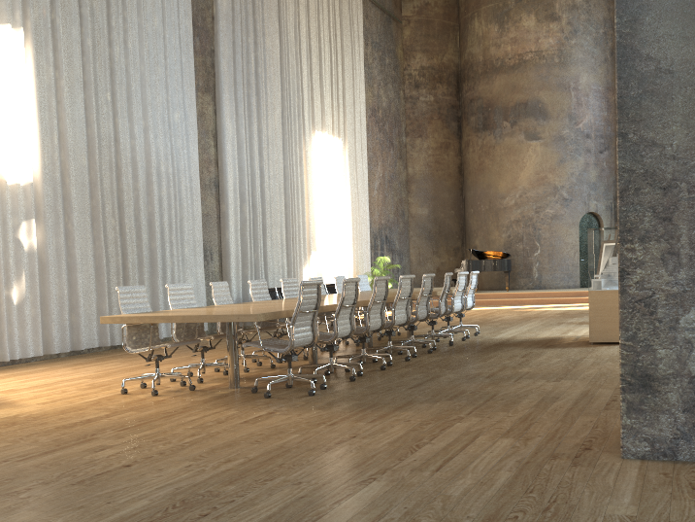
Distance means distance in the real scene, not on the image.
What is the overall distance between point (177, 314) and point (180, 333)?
140cm

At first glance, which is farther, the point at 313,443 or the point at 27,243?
the point at 27,243

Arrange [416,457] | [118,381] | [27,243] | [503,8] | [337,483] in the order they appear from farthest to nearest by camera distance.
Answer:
1. [503,8]
2. [27,243]
3. [118,381]
4. [416,457]
5. [337,483]

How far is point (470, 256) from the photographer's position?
27636mm

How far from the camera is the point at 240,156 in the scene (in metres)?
17.2

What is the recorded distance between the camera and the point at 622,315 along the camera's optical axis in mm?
4617

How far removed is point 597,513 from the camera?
11.8ft

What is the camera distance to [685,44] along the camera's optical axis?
4508 mm

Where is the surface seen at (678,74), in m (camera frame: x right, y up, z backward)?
(1.74, 0.98, -4.52)

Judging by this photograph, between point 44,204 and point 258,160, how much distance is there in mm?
6549

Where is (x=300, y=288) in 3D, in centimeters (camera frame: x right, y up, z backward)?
(-41, -24, -750)

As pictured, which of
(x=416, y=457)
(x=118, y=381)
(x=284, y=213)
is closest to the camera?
(x=416, y=457)

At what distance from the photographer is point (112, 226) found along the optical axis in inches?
526

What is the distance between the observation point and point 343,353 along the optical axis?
37.3 feet

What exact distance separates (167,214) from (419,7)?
1573cm

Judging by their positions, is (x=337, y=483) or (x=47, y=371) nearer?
(x=337, y=483)

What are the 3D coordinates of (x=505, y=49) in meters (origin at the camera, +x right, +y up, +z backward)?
(4.77, 6.35, -26.17)

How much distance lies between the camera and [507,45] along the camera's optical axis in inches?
1029

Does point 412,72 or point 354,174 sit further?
point 412,72

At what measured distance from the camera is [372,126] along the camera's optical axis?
81.0ft

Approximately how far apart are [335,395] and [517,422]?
2117 millimetres

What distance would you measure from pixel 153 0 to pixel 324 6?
293 inches

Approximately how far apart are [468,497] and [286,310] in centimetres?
395
